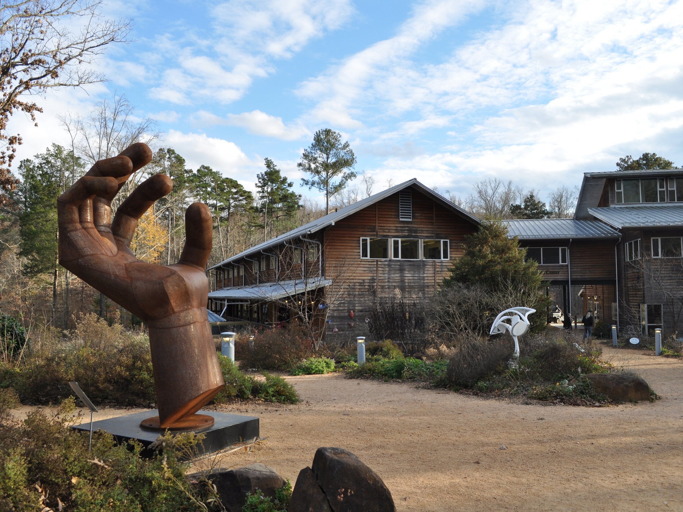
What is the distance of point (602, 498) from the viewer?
500 centimetres

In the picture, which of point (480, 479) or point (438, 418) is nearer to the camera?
point (480, 479)

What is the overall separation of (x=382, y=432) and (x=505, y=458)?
194 centimetres

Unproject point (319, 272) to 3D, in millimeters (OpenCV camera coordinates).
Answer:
(-946, 702, 23684)

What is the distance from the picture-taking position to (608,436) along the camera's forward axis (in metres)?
7.34

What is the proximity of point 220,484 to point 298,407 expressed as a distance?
18.1 ft

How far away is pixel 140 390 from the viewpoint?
942 cm

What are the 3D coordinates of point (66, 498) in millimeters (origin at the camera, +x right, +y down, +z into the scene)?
(-1933, 1705, 3793)

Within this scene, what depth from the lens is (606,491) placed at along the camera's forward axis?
5.21m

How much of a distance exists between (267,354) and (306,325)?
2843 mm

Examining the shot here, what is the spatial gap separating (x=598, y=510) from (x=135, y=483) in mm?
3859

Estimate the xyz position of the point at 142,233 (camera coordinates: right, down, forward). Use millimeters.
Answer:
(-12515, -1398, 34078)

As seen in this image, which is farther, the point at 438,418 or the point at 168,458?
the point at 438,418

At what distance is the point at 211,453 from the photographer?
6123 mm

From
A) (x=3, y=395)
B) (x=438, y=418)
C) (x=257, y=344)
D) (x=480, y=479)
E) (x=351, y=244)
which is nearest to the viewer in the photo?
(x=3, y=395)

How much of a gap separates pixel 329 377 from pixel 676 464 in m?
8.77

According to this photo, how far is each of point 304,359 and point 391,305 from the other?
5401 millimetres

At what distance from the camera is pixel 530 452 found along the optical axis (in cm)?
658

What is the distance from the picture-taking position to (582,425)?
26.2ft

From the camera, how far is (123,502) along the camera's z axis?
3.70 meters

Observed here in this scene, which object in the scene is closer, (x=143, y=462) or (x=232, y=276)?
(x=143, y=462)

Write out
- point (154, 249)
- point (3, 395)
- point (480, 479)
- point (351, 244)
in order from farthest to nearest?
1. point (154, 249)
2. point (351, 244)
3. point (480, 479)
4. point (3, 395)

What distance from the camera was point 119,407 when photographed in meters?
9.30
